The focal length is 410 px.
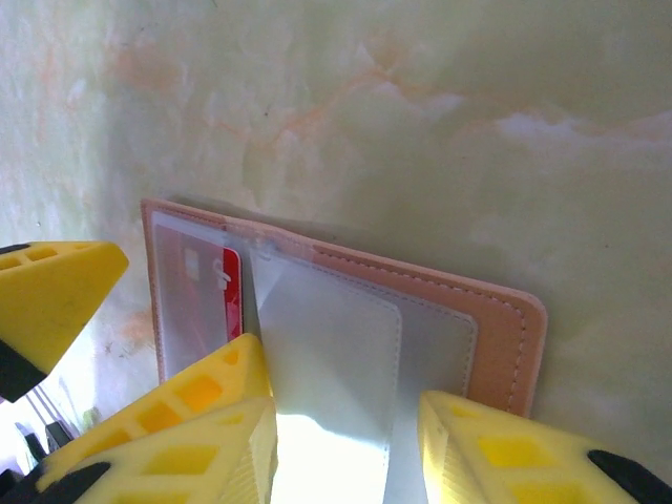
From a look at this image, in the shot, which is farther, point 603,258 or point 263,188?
point 263,188

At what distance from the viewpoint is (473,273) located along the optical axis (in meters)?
0.089

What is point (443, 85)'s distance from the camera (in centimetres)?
8.6

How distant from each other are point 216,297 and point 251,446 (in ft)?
0.268

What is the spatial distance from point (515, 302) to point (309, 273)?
0.181 ft

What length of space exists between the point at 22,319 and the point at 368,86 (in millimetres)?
165

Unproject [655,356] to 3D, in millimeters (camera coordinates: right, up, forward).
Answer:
(55, -18, 70)

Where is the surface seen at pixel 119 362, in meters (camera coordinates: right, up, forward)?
(-0.135, -0.068, 0.249)

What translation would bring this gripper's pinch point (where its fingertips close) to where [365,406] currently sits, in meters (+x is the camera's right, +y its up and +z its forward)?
(0.006, -0.005, 0.018)

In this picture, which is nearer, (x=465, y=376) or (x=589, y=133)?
(x=589, y=133)

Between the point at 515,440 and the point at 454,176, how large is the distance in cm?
5.2

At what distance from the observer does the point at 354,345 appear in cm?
11.0

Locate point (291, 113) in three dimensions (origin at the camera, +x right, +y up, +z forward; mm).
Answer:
(-14, 39, 116)

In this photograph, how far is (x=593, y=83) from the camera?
69mm

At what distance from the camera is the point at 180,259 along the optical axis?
159 mm

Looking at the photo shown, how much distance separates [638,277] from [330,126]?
7.6 centimetres

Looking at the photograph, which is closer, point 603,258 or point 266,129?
point 603,258

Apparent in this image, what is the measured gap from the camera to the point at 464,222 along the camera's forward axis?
8.8 centimetres

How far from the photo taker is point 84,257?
6.90 inches

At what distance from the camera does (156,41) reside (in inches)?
6.13

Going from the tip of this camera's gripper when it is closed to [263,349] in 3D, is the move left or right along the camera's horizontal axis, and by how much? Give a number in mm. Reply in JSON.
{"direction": "left", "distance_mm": 27}

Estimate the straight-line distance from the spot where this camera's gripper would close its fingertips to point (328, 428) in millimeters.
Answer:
35

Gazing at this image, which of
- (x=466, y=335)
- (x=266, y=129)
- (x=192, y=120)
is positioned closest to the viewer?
(x=466, y=335)

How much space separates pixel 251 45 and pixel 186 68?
3.8 centimetres

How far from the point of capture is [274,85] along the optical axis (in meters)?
0.118

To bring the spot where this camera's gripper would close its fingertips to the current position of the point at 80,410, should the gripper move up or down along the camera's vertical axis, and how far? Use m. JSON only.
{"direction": "down", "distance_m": 0.094}

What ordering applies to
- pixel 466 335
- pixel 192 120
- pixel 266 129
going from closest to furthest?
pixel 466 335 → pixel 266 129 → pixel 192 120
